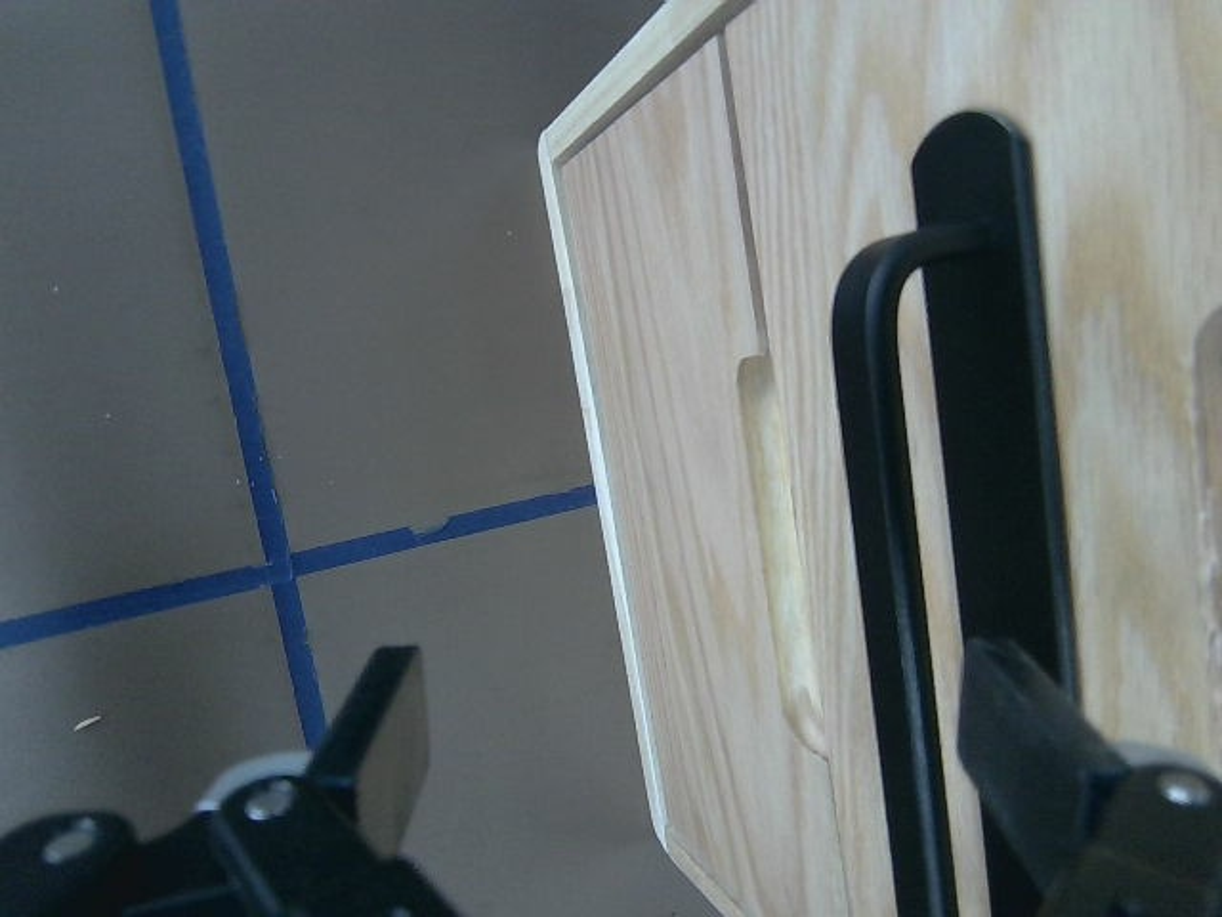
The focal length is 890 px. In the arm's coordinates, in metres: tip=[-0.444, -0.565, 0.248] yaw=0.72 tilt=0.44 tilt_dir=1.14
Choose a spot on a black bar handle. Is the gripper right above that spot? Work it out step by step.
Black bar handle: at (984, 383)
Spot straight below the gripper: (442, 531)
Error right in the picture ≈ 0.065 m
Error up in the picture ≈ 0.051 m
Picture right, in the arm's axes = (cos(yaw), sin(yaw)) = (cos(0.72), sin(0.72)) = (0.752, 0.659)
Picture up, in the arm's axes = (-sin(yaw), cos(yaw)) = (-0.659, 0.752)
Move = error right × picture right + error up × picture up = 0.065 × (0.752, 0.659) + 0.051 × (-0.659, 0.752) = (0.015, 0.081) m
Goal = tip + move = (-0.444, -0.565) + (0.015, 0.081) = (-0.429, -0.484) m
Length of the move = √(0.015² + 0.081²) = 0.082 m
Lined up (within 0.02 m)? 0.082 ≥ 0.02, so no
